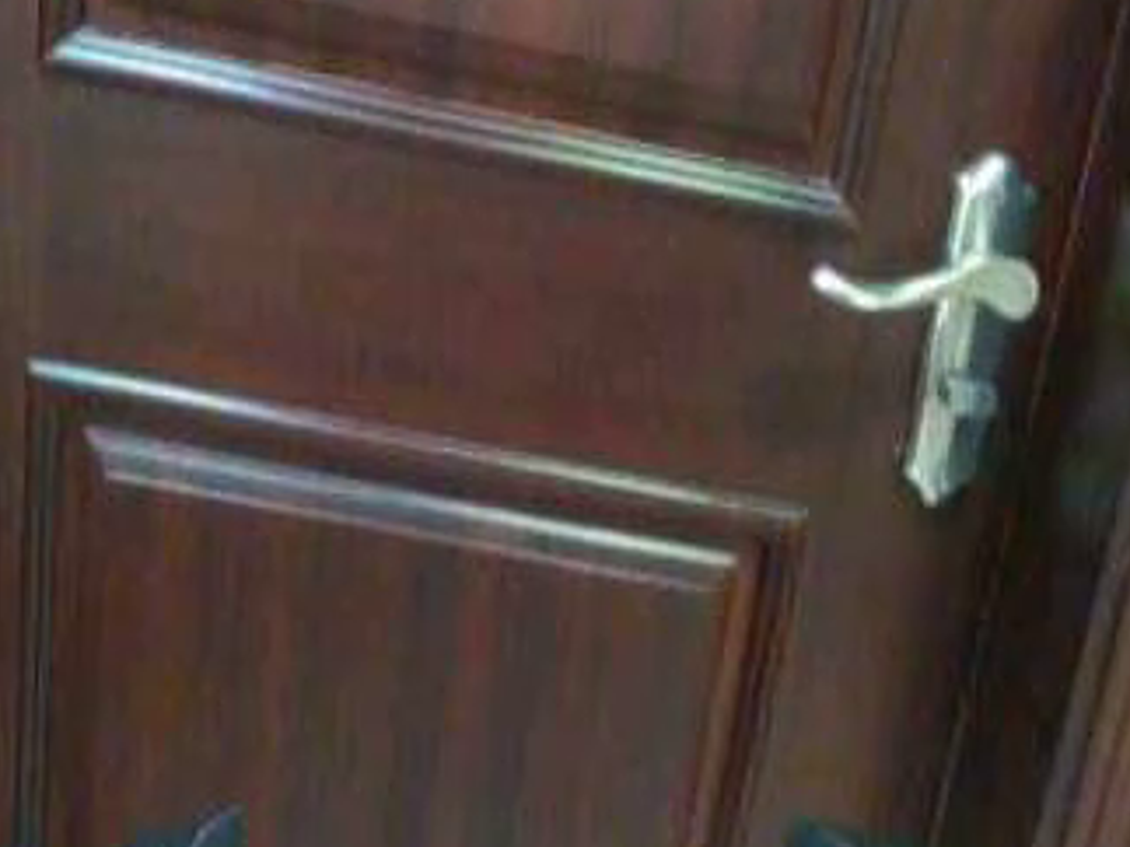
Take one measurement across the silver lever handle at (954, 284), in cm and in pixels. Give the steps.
Actual size ~ 11.6 cm
Edge pixels: (813, 278), (1036, 289)
Size in pixels = sqrt((1036 - 813)**2 + (289 - 278)**2) = 223 px
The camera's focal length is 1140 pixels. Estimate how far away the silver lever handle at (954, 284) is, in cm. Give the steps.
Distance = focal length * actual size / size in pixels = 1140 * 11.6 / 223 = 59.3 cm
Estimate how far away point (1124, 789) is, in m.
0.567
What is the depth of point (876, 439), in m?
0.656
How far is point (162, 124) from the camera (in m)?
0.613
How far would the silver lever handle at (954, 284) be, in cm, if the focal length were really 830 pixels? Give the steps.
Distance = focal length * actual size / size in pixels = 830 * 11.6 / 223 = 43.2 cm
